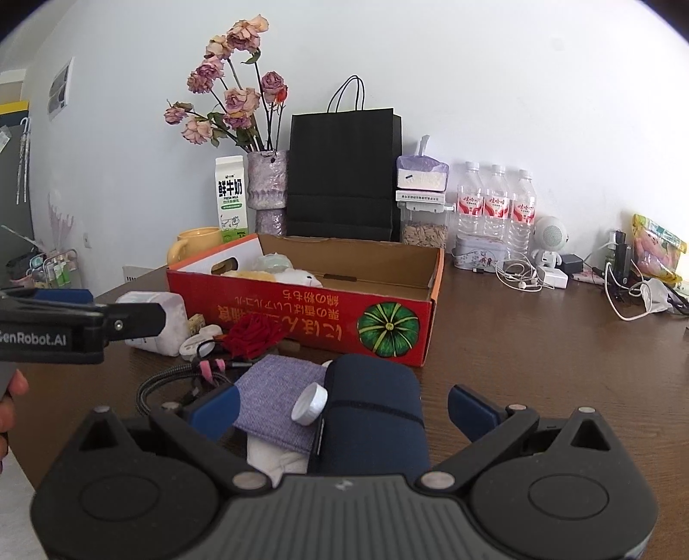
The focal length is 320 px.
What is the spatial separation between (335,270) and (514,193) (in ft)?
1.47

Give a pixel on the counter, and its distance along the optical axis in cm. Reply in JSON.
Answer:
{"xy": [538, 345], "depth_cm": 34.0}

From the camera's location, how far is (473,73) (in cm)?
55.1

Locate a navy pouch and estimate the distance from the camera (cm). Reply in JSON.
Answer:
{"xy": [373, 414], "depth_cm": 18.9}

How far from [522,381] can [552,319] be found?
19.3 centimetres

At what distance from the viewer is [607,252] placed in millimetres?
571

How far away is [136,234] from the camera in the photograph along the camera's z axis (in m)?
1.11

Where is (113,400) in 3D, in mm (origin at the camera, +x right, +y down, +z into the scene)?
(-220, 85, 237)

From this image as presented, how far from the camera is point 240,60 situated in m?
0.70

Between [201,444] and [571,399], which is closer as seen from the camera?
[201,444]

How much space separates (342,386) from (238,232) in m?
0.64

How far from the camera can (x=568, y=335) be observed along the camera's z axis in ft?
1.19

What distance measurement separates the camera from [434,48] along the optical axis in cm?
55.3

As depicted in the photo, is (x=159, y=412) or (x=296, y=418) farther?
(x=296, y=418)

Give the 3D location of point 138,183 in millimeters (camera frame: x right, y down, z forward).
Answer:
(-828, -507, 1009)

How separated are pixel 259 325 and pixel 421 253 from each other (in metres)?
0.29

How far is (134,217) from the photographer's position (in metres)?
1.08

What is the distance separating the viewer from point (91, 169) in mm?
1086

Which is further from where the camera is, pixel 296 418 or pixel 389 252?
pixel 389 252
